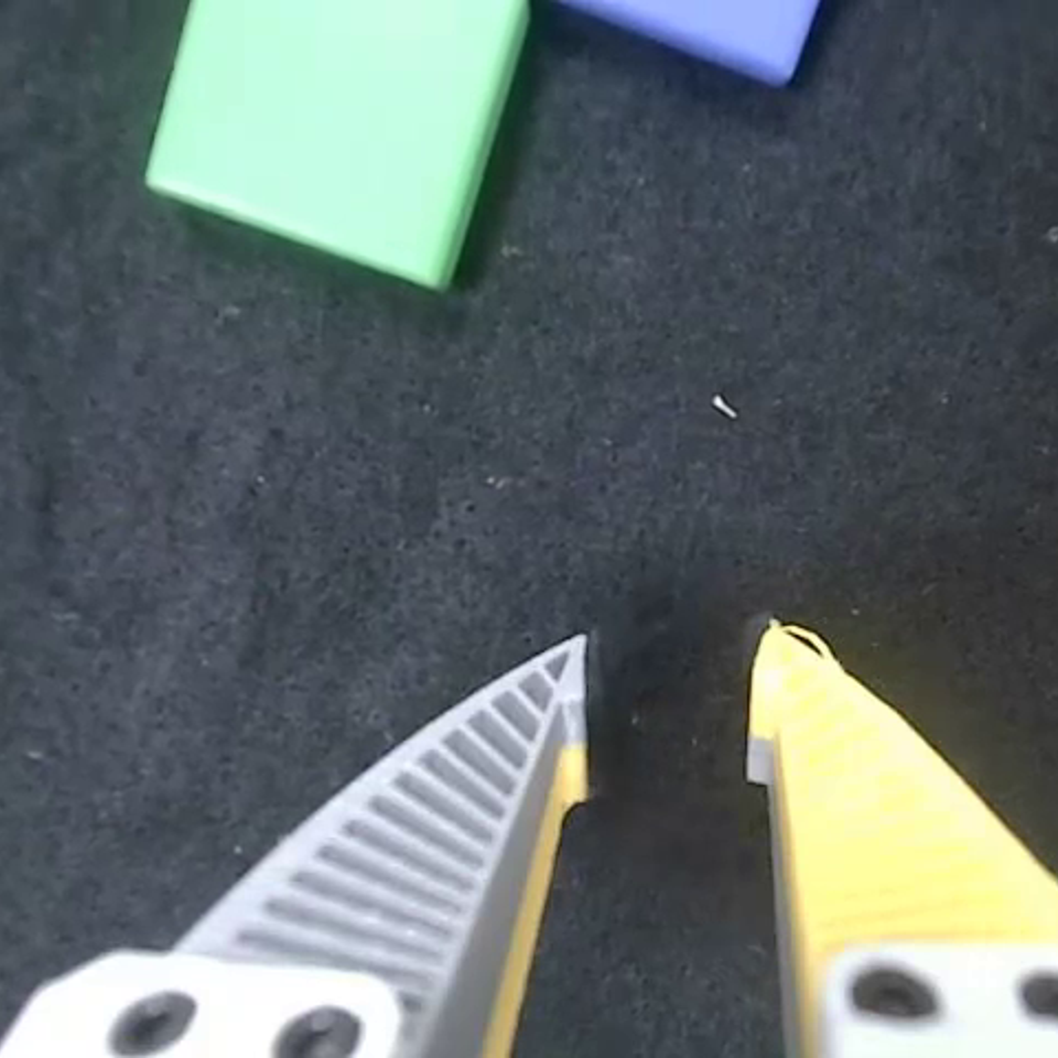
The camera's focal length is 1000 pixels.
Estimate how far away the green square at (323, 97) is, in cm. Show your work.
True size ≈ 3.7 cm
Endpoints: (178, 54), (489, 147)
Size in the image = √((489 − 178)² + (147 − 54)²) = 325 px
Distance from the camera = focal length × true size ÷ size in the image = 1000 × 3.7 ÷ 325 = 11.4 cm
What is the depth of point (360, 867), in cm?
9.0
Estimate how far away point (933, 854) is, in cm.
9.1
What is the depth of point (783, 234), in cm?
13.1
